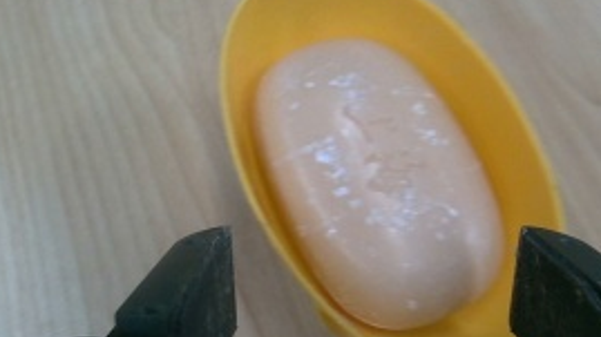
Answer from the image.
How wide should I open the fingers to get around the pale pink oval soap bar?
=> 2.1 inches, roughly.
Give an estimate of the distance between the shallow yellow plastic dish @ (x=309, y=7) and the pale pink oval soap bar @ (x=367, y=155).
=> Approximately 2.3 inches.
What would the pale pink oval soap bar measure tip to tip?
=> around 3.3 inches
